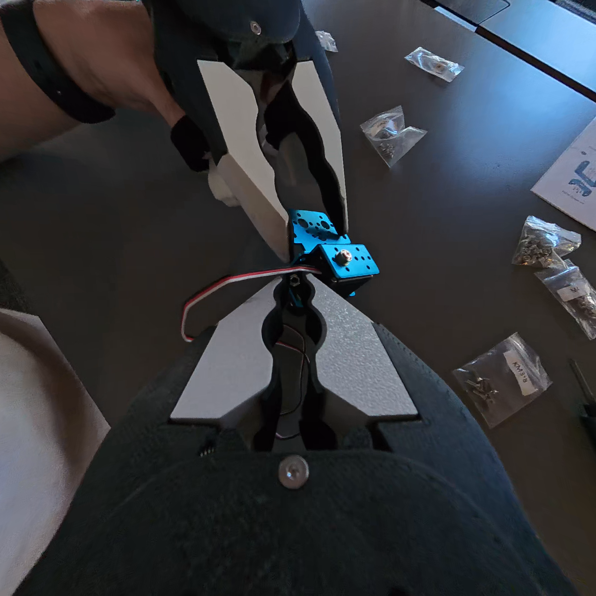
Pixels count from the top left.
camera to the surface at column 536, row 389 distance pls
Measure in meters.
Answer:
0.175 meters.
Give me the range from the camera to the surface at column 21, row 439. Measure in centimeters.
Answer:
I'd say 12.9 centimeters.
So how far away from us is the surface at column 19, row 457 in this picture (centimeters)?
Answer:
Roughly 12.6 centimeters.
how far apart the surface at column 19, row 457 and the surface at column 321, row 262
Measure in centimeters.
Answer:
I get 18.5 centimeters.
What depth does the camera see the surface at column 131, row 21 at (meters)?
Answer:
Roughly 0.135 meters from the viewpoint.
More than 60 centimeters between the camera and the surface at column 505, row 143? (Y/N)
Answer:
N
